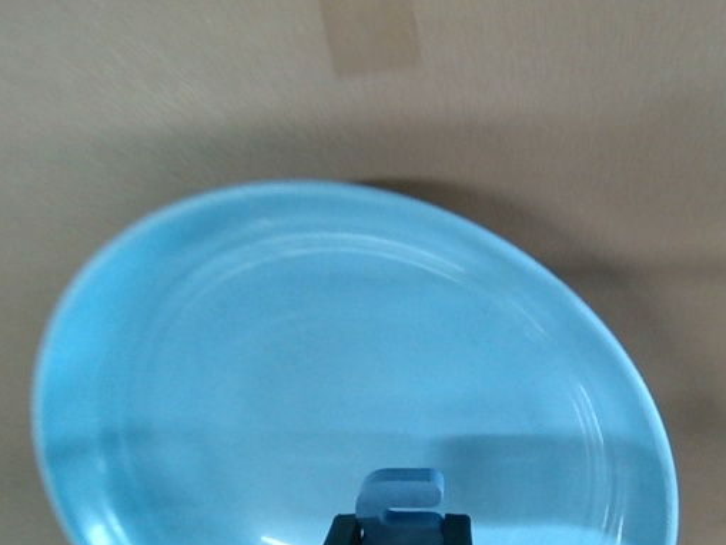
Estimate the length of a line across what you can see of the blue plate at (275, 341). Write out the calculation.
Actual size ~ 17.7 cm
Opposite edges: (34, 397), (652, 402)
Size in the image = sqrt((652 - 34)**2 + (402 - 397)**2) = 618 px
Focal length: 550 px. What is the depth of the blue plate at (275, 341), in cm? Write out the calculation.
Depth = focal length * actual size / size in the image = 550 * 17.7 / 618 = 15.8 cm
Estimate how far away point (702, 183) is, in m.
0.139
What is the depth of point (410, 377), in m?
0.166
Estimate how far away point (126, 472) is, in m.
0.189
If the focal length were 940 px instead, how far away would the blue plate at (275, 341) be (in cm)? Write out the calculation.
Depth = focal length * actual size / size in the image = 940 * 17.7 / 618 = 26.9 cm
